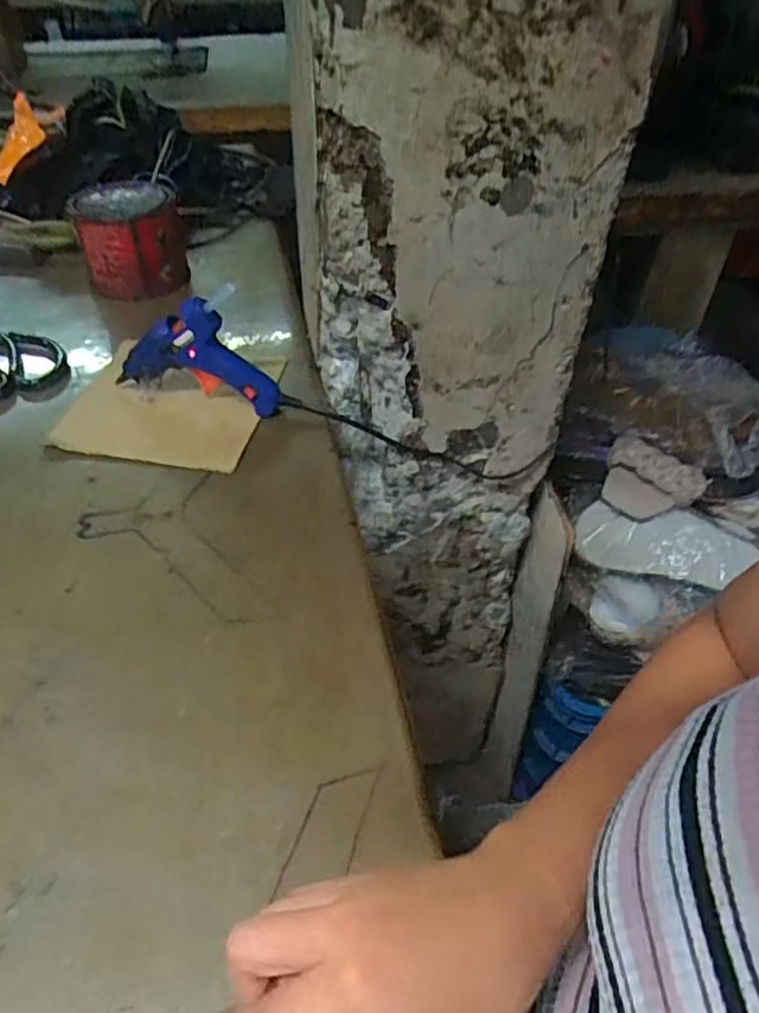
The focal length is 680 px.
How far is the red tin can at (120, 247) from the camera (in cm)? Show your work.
Edge pixels: (74, 230), (185, 230)
True size ≈ 11.5 cm
Size in the image = 185 − 74 = 111 px
Distance from the camera = focal length × true size / size in the image = 680 × 11.5 / 111 = 70.5 cm
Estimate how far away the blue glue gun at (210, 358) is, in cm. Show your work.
Edge pixels: (124, 359), (283, 397)
True size ≈ 13.1 cm
Size in the image = √((283 − 124)² + (397 − 359)²) = 163 px
Distance from the camera = focal length × true size / size in the image = 680 × 13.1 / 163 = 54.7 cm
